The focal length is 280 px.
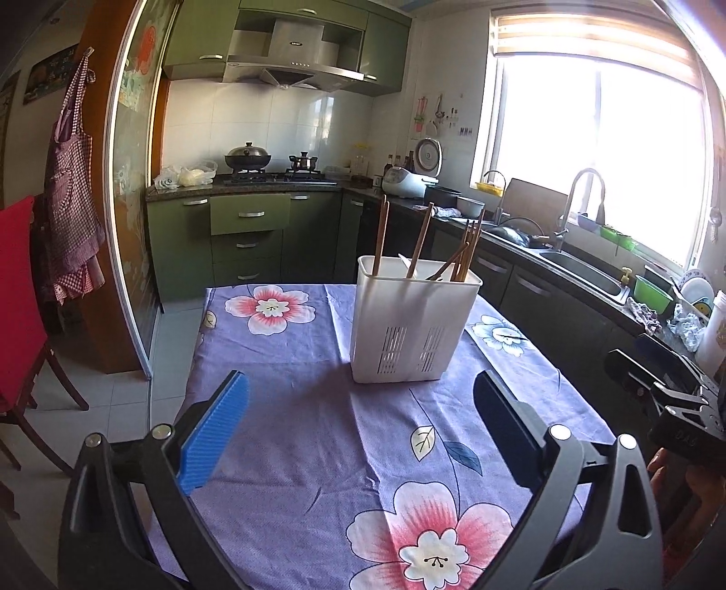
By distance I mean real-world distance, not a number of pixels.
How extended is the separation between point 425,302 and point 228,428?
0.828 ft

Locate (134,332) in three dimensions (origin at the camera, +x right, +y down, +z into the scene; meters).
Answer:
(-1.002, 0.155, 0.928)

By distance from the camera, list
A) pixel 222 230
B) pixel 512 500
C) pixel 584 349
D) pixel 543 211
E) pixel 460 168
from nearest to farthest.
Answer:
pixel 512 500 → pixel 584 349 → pixel 543 211 → pixel 222 230 → pixel 460 168

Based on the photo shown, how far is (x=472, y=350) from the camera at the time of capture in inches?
18.01

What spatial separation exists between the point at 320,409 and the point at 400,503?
0.483ft

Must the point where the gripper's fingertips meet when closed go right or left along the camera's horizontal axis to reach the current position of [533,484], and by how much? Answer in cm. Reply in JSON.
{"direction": "right", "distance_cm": 5.1}

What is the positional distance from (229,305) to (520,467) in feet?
1.682

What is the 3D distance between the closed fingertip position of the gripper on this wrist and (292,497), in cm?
18.3

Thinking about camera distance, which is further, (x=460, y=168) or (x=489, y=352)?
(x=460, y=168)

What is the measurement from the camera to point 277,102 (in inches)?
67.36

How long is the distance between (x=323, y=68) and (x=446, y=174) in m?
1.100

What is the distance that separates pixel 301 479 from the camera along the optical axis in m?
0.227

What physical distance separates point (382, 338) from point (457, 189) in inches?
64.14

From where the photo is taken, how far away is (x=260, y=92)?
1.602 metres

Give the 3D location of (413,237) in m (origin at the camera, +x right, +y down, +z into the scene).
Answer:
(0.244, -0.278, 1.266)

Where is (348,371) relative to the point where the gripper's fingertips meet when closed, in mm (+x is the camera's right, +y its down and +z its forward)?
(-16, 68, 248)

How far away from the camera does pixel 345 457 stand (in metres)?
0.259

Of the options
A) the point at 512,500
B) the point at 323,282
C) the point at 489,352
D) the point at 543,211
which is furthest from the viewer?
the point at 323,282

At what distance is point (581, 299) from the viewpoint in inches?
24.93

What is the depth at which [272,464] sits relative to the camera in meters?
0.236

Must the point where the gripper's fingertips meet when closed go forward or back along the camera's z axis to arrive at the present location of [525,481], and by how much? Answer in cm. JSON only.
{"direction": "back", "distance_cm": 7.0}

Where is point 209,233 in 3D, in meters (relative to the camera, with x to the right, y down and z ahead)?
(-0.906, -0.380, 1.469)

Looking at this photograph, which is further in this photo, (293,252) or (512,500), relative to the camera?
(293,252)

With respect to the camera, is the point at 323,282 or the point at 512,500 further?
the point at 323,282

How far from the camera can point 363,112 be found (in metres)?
2.099

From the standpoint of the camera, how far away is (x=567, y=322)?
0.683 m

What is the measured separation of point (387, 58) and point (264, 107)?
3.345 feet
